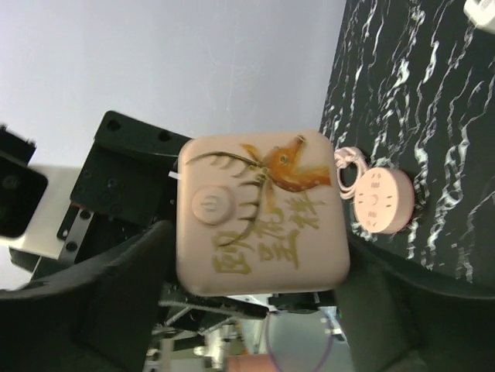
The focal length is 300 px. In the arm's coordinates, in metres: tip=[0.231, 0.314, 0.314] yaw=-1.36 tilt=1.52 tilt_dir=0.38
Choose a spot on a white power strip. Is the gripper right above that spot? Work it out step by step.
White power strip: pixel (482, 15)
Spot straight below the gripper: right of the image
Error right in the image ≈ 0.027 m, after correcting for the viewing angle (in raw pixels, the point is left of the landing spot)
Error up in the image ≈ 0.260 m
Image right, in the arm's axes = (cos(yaw), sin(yaw)) = (cos(-1.36), sin(-1.36)) = (0.209, -0.978)
Image up, in the arm's axes = (-sin(yaw), cos(yaw)) = (0.978, 0.209)
Move = error right × image right + error up × image up = 0.027 × (0.209, -0.978) + 0.260 × (0.978, 0.209) = (0.260, 0.028) m
New position = tip + move = (0.231, 0.314) + (0.260, 0.028) = (0.491, 0.342) m
Distance to move = √(0.260² + 0.028²) = 0.262 m
Lined up (within 0.02 m)? 0.262 ≥ 0.02, so no
